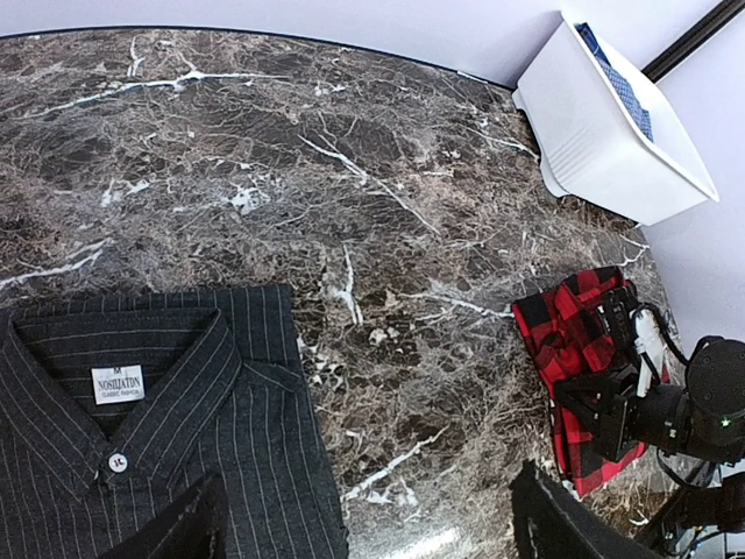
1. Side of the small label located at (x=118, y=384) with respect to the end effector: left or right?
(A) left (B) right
(A) left
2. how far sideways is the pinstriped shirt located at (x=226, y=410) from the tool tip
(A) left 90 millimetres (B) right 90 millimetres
(A) left 90 millimetres
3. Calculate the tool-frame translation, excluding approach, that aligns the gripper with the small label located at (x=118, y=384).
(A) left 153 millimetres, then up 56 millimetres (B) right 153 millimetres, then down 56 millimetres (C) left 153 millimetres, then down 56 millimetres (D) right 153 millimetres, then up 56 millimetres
(C) left 153 millimetres, then down 56 millimetres
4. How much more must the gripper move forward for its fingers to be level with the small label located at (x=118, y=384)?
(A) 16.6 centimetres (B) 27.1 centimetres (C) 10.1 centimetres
(C) 10.1 centimetres
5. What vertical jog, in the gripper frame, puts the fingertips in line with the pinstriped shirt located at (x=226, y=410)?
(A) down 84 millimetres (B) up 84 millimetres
(A) down 84 millimetres
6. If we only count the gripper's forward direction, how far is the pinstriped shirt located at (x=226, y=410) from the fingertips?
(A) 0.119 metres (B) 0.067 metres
(A) 0.119 metres
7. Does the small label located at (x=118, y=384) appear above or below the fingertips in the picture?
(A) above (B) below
(A) above
